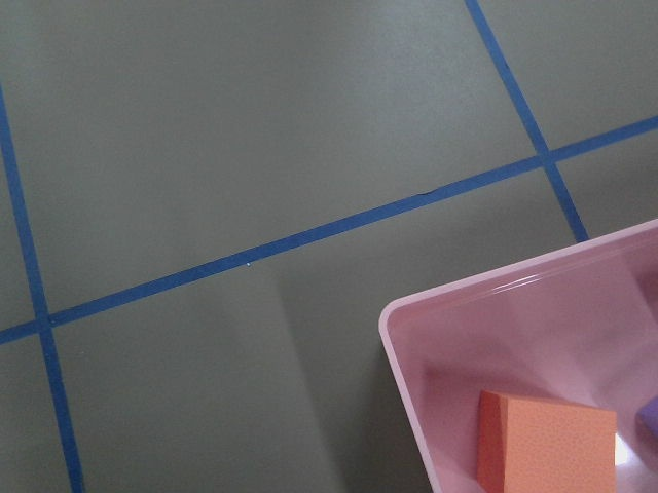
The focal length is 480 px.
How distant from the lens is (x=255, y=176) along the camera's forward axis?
1.235 feet

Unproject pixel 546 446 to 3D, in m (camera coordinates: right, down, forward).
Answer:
(0.124, 0.113, 0.272)

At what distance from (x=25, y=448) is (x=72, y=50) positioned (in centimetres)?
31.7

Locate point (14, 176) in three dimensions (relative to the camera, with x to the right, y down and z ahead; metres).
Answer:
(-0.252, -0.058, 0.381)

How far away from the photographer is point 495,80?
386 millimetres

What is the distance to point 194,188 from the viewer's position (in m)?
0.376

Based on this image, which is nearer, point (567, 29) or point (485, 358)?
point (485, 358)

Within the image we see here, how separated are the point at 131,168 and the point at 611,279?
37.7 cm

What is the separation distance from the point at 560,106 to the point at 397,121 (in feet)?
0.430

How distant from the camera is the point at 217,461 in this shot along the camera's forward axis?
0.339 meters

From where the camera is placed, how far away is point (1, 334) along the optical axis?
0.359 m

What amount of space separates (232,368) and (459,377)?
0.538ft

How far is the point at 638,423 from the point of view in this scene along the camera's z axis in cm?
33.2

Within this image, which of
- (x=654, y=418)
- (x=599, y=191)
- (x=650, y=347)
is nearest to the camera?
(x=654, y=418)

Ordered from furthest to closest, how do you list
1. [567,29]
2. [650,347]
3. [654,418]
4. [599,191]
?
[567,29]
[599,191]
[650,347]
[654,418]

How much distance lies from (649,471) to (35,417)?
0.437m

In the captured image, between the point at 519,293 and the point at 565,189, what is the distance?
0.299 feet

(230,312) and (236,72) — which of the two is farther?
(236,72)

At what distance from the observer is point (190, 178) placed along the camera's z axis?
377 mm

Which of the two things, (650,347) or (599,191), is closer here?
(650,347)

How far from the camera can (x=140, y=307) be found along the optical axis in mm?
360

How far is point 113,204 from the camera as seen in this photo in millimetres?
375

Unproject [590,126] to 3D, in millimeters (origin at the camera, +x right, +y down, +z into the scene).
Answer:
(207, -97, 377)
